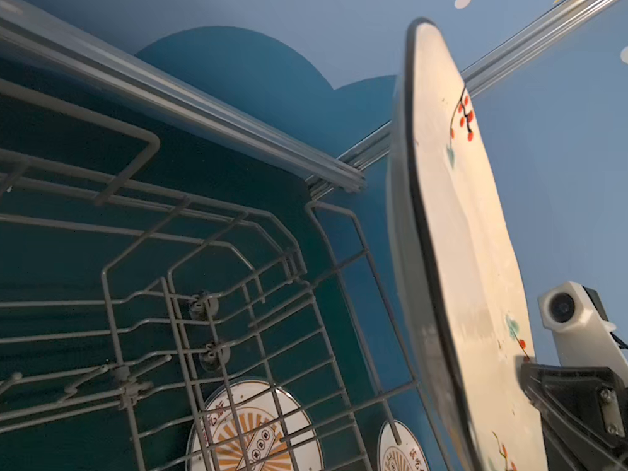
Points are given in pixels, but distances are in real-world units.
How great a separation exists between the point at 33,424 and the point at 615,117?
761 mm

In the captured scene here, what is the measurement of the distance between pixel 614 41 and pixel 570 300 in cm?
52.6

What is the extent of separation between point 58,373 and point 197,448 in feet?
0.446

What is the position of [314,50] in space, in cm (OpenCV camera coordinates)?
(0.6, -22.5, 57.7)

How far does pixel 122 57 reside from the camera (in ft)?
1.580

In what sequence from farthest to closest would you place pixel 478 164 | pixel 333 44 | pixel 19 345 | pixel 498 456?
pixel 333 44
pixel 19 345
pixel 478 164
pixel 498 456

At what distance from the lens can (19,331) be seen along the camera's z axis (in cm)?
37.7

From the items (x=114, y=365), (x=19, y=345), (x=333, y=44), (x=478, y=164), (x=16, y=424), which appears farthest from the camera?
(x=333, y=44)

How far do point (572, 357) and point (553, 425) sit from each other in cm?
9.5

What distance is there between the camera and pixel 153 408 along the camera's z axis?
42.1 cm

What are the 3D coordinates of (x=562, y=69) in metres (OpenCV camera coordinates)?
(0.406, -0.253, 0.632)

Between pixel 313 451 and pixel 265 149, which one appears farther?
pixel 265 149

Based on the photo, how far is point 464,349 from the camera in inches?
4.64

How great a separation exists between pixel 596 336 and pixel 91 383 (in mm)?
404

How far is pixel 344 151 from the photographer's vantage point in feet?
2.717

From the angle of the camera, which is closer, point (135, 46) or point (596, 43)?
point (135, 46)

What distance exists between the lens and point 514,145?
0.670 meters

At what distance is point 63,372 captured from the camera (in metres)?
0.384

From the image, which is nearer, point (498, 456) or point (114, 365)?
point (498, 456)

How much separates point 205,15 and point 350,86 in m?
0.239

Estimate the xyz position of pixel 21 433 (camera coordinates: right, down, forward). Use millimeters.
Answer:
(-203, 132, 347)

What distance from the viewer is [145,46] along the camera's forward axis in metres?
0.514

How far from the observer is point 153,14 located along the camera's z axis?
482 mm
